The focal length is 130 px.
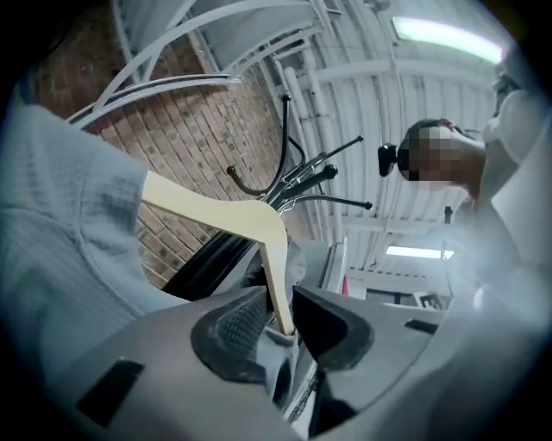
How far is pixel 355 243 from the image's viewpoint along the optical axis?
2.352 m

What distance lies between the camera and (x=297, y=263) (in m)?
0.277

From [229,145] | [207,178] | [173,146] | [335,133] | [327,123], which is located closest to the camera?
[173,146]

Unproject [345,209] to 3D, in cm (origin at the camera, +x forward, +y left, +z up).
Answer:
(192.8, -109.7, 20.0)

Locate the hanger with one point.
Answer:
(225, 216)

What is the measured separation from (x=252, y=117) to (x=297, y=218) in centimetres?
115.4

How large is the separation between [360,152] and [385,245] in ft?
5.890

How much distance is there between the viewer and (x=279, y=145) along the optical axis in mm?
1118

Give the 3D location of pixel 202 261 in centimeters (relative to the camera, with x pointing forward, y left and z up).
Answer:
(15.3, 9.7, -5.1)

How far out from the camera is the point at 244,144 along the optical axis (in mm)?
788

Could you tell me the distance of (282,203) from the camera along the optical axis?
251 millimetres

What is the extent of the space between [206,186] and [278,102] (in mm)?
1143

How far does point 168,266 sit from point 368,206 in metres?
0.790

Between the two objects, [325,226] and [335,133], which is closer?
[335,133]

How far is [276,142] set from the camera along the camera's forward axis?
1081mm

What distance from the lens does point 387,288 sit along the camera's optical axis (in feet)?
7.177

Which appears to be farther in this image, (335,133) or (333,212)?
(333,212)

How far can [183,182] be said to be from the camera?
512 millimetres
